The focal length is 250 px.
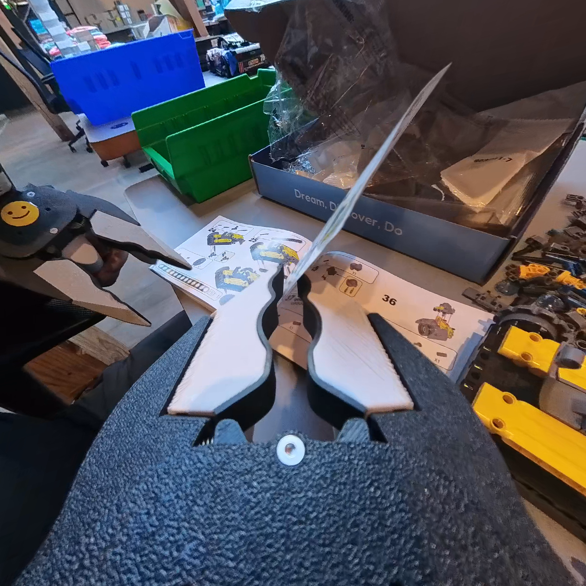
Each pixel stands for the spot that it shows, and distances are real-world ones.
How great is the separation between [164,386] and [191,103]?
58.7 centimetres

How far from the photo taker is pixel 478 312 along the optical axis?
0.695ft

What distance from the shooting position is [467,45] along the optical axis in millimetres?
219

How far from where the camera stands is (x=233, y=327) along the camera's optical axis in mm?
90

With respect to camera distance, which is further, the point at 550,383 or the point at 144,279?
the point at 144,279

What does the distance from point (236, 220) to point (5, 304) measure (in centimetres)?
30.2

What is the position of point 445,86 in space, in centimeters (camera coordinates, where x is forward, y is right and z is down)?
(26.4, 16.4, -22.2)

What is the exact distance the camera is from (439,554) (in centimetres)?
3.9

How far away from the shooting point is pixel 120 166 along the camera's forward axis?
8.597 feet

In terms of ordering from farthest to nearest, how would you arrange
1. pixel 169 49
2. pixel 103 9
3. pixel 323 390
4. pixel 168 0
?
1. pixel 103 9
2. pixel 168 0
3. pixel 169 49
4. pixel 323 390

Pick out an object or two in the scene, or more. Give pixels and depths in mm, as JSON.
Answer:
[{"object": "blue bin", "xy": [127, 76], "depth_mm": 504}, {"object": "green bin", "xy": [203, 149], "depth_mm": 356}, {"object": "dark blue cardboard box", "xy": [380, 228], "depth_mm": 266}, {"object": "yellow-black partly built model", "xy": [523, 396], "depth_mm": 141}]

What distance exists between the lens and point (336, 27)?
240mm

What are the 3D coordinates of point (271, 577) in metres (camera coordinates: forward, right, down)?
(0.037, -0.003, 0.043)

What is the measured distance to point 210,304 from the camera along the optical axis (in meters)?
0.239

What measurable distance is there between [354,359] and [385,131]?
0.309 m

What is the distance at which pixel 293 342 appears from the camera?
21.5 cm

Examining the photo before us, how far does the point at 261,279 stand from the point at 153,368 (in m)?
0.061

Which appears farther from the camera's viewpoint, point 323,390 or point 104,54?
point 104,54
